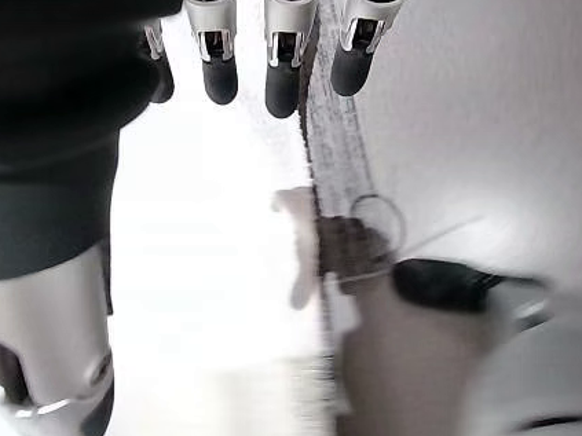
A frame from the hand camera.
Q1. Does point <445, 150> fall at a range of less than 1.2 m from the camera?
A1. Yes

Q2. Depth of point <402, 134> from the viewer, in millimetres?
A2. 607 mm

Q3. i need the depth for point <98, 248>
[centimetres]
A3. 6.7 cm

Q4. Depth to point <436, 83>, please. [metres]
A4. 0.605 m

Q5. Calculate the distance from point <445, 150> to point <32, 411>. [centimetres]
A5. 60.0 cm

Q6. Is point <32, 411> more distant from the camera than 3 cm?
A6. Yes

